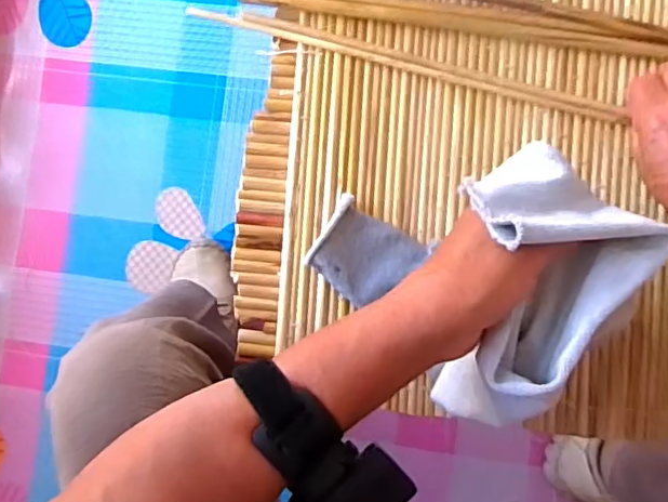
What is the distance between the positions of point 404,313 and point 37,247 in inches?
23.26

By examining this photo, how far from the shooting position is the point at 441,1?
50.6 cm

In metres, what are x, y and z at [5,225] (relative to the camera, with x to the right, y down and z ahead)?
(-0.466, -0.037, 0.788)

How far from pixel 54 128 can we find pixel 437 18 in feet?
1.60

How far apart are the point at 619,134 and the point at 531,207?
213 millimetres

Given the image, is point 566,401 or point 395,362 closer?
point 395,362

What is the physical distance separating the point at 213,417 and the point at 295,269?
0.21 metres

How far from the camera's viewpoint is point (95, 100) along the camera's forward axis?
0.73 m

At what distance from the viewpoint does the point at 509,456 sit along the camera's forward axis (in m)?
0.77

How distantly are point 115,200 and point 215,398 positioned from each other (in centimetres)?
57.1

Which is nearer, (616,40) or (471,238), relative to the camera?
(471,238)

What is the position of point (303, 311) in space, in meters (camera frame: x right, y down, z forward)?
(-0.028, 0.047, 0.481)

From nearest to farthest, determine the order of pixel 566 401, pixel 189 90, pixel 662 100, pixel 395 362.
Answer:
pixel 395 362 → pixel 662 100 → pixel 566 401 → pixel 189 90

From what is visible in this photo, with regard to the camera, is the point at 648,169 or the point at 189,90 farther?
the point at 189,90

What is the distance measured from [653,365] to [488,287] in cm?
26.6

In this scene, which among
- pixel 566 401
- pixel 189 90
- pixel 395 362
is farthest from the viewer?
pixel 189 90

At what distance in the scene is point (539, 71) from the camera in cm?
51.4

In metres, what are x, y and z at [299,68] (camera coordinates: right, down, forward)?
(-0.031, -0.146, 0.494)

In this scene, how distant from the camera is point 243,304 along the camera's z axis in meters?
0.48

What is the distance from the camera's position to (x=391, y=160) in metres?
0.50

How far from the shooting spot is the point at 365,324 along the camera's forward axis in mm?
304

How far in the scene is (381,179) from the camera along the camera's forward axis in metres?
0.50

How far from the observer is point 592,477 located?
0.69m
